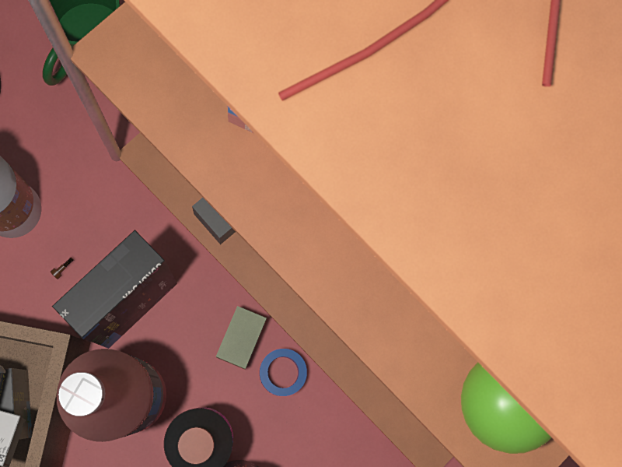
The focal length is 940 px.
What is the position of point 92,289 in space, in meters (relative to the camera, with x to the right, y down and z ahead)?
(-0.187, 0.048, 0.811)

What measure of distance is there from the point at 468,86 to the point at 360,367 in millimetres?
602

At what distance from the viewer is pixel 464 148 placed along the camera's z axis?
408 millimetres

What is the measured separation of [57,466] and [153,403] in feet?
0.53

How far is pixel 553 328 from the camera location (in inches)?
15.63

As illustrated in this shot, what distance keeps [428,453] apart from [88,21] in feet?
1.92

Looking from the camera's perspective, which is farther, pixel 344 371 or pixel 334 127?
pixel 344 371

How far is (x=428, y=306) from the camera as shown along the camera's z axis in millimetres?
395

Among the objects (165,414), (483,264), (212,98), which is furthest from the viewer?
(165,414)

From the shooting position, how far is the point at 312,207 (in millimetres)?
701

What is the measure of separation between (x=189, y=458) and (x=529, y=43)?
1.686 feet

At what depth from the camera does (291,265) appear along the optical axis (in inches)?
27.27

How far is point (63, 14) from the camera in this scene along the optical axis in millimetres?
1022

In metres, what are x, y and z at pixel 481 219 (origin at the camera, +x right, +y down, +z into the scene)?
(0.073, -0.006, 0.403)

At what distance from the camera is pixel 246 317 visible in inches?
37.57

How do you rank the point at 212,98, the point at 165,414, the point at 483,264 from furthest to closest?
1. the point at 165,414
2. the point at 212,98
3. the point at 483,264

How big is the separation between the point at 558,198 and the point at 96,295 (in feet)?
1.65

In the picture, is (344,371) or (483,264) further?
(344,371)

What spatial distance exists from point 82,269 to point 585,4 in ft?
2.23

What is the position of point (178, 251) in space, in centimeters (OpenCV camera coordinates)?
(-13.9, 1.8, 99.3)

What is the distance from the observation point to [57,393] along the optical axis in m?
0.78

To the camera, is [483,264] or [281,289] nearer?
[483,264]

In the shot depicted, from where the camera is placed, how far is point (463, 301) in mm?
396
